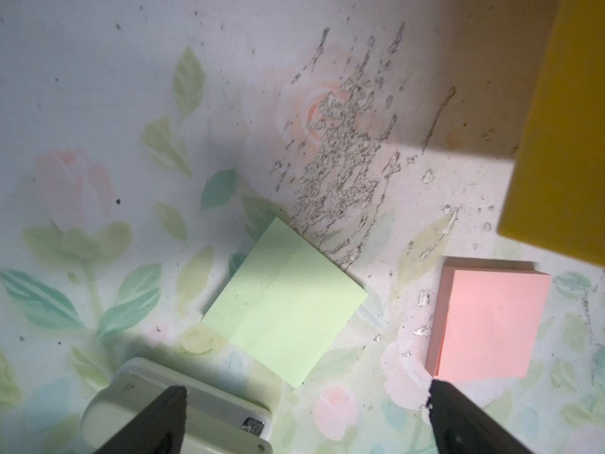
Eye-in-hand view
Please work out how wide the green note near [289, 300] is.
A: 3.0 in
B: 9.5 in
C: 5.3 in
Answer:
A
